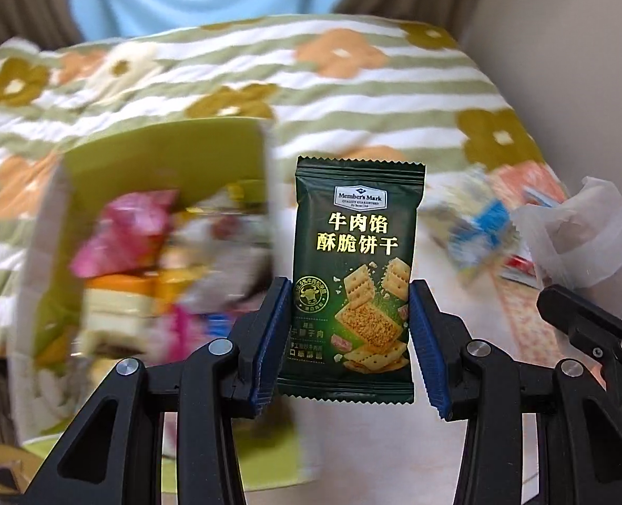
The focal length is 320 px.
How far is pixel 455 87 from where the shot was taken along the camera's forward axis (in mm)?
821

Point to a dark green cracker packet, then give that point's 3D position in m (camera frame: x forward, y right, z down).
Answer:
(355, 272), at (0.108, 0.015, 0.007)

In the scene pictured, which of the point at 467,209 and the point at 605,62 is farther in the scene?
the point at 605,62

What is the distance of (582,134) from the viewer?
2.119ft

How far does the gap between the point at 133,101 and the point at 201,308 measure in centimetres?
83.0

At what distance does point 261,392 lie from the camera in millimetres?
74

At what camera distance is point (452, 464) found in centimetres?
27.9

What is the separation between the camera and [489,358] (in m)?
0.068

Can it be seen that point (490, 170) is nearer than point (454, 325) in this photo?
No

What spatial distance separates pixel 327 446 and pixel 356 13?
4.498 feet

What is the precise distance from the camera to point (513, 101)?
2.923ft

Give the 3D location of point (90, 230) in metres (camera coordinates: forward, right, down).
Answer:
(0.342, -0.282, -0.016)

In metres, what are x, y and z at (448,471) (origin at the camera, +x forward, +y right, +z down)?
(0.276, 0.139, 0.251)

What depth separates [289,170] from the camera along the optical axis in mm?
650

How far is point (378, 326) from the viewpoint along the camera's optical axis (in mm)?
106

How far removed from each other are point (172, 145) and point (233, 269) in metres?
0.165

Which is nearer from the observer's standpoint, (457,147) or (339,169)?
(339,169)

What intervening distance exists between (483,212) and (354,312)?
0.294m
